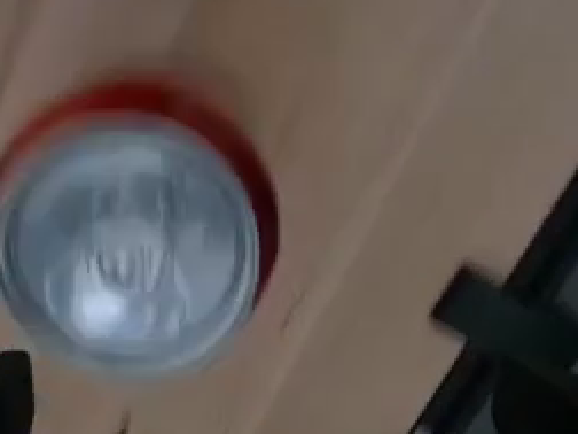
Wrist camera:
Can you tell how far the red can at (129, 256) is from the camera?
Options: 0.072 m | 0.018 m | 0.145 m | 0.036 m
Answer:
0.145 m
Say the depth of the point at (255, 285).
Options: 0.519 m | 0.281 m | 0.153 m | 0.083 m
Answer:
0.153 m
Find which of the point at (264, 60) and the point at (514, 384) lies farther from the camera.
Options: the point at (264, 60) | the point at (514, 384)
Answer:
the point at (264, 60)
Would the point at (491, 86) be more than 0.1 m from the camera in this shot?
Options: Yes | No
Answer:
Yes
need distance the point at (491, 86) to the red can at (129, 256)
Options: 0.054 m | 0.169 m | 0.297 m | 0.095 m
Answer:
0.169 m
